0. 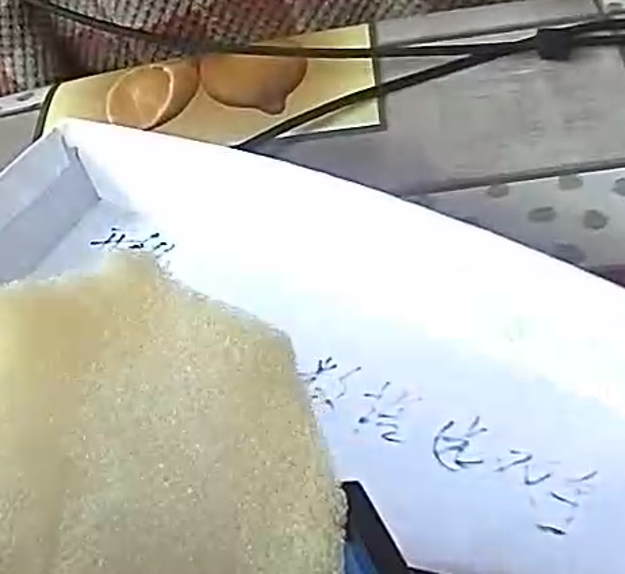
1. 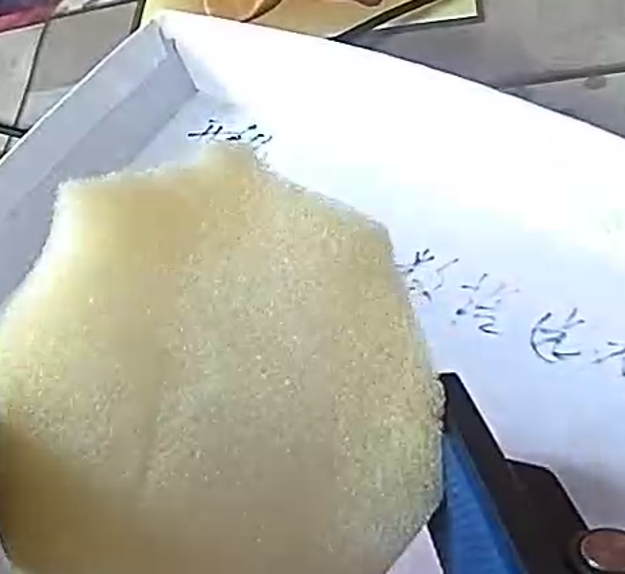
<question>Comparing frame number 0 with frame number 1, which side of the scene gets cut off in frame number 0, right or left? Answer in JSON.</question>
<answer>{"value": "left"}</answer>
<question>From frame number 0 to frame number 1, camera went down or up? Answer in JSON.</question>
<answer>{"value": "down"}</answer>
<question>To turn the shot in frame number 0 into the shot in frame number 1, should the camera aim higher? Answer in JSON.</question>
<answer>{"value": "no"}</answer>
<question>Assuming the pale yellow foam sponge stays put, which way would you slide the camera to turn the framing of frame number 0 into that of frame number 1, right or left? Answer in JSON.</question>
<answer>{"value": "left"}</answer>
